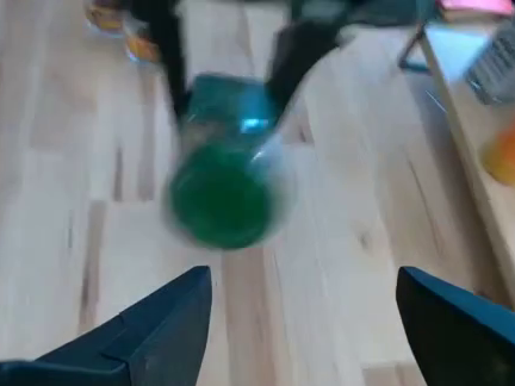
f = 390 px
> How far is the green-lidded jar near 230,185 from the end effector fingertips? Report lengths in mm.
61 mm.
